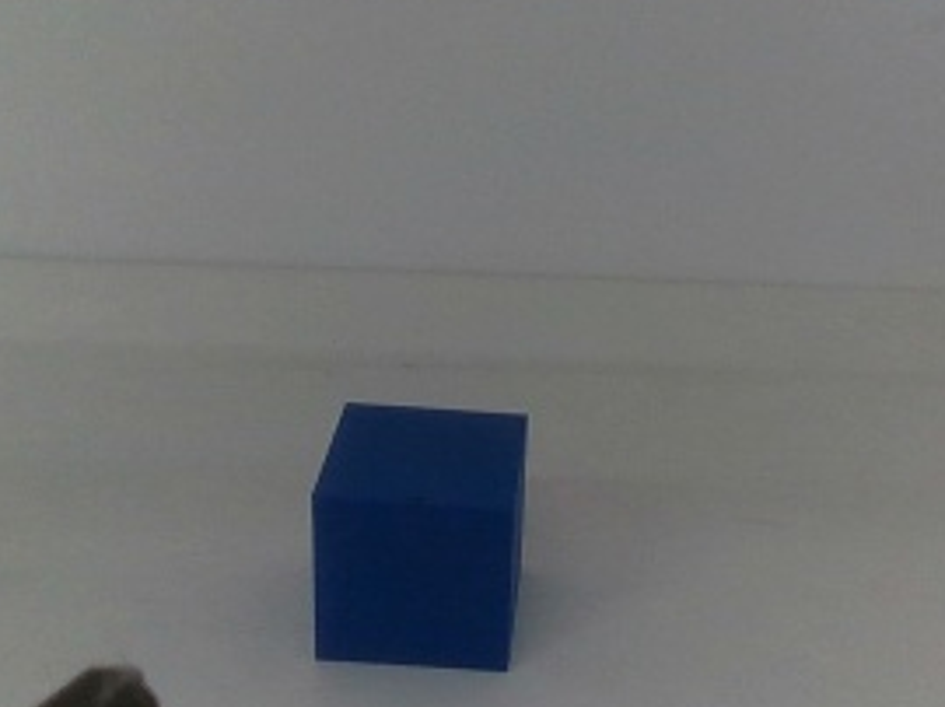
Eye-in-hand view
* **the blue cube width (real) (m):** 0.052
* **the blue cube depth estimate (m):** 0.403
